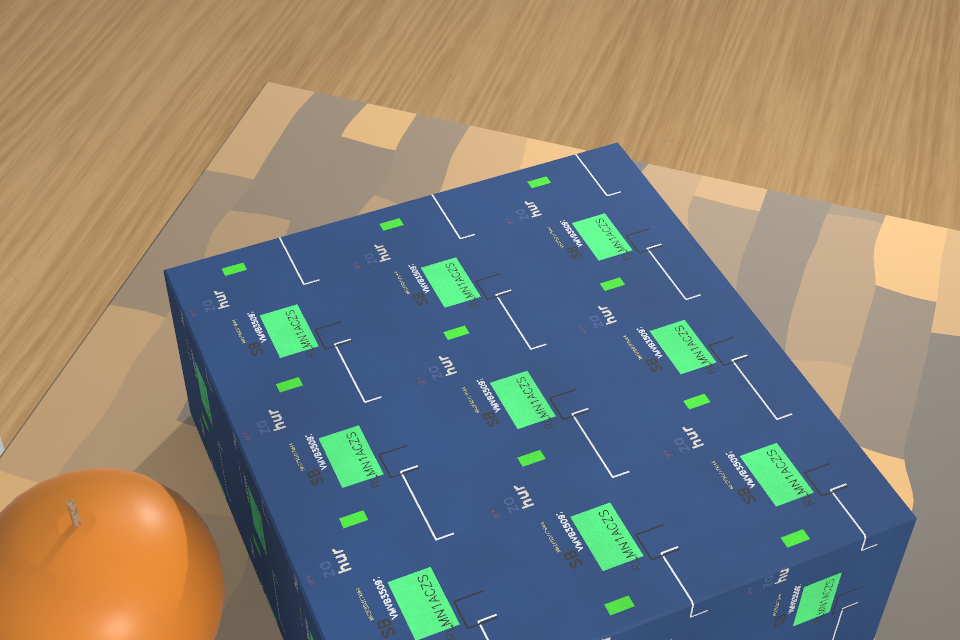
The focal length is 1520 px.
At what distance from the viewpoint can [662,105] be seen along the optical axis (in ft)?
6.277

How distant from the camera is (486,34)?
2.016 meters

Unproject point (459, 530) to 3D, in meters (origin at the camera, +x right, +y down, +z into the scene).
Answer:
(-0.006, 0.062, 0.451)

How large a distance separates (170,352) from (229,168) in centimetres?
11.4

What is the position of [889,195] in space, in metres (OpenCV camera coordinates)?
(0.484, -0.147, 1.797)

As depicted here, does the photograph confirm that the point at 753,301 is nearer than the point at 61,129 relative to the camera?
Yes

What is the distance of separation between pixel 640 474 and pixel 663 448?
1.3 centimetres

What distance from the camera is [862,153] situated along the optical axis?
6.073 ft

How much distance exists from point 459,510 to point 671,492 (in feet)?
0.212

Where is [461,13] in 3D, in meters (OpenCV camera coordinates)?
(-0.025, -0.413, 2.049)

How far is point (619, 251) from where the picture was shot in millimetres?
536

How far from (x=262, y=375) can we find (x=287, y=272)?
1.91 inches

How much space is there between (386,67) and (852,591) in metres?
1.563

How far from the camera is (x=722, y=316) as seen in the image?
514 mm

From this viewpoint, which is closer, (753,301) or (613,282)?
(613,282)

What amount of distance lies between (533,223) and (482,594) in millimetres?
160

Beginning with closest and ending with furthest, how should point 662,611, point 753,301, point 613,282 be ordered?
point 662,611
point 613,282
point 753,301

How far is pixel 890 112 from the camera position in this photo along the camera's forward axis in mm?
1908

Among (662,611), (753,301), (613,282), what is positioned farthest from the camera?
(753,301)

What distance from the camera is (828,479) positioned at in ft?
1.529

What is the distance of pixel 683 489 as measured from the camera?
463 mm

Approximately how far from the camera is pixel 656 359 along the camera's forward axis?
500 mm

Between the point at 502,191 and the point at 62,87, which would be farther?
the point at 62,87
